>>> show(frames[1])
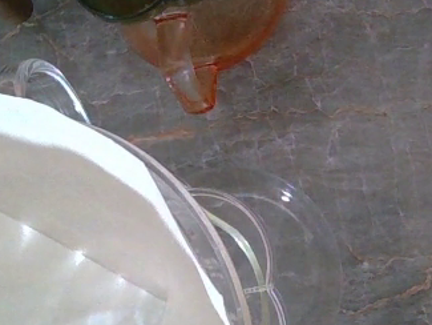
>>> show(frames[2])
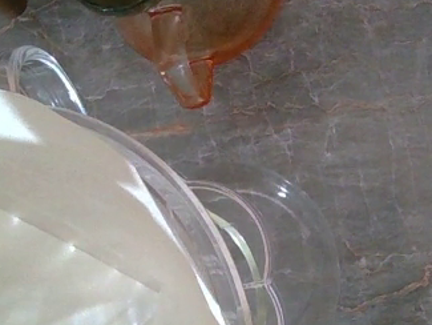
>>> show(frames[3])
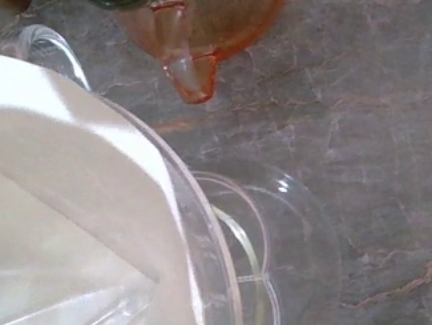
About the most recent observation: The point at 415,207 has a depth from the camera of 26.0 cm.
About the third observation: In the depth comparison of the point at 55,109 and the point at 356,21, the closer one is the point at 55,109.
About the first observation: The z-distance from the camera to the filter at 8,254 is 14.3 cm.
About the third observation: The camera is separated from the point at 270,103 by 29.0 cm.
